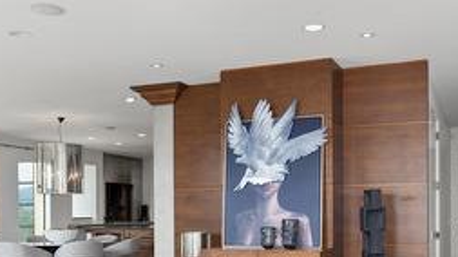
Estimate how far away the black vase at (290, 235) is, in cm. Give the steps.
Edges: (290, 218), (290, 249)
Physical span ≈ 29.4 cm
Span in the image = 249 − 218 = 31 px
Focal length ≈ 570 px
Depth = focal length × physical span ÷ span in the image = 570 × 29.4 ÷ 31 = 540.6 cm
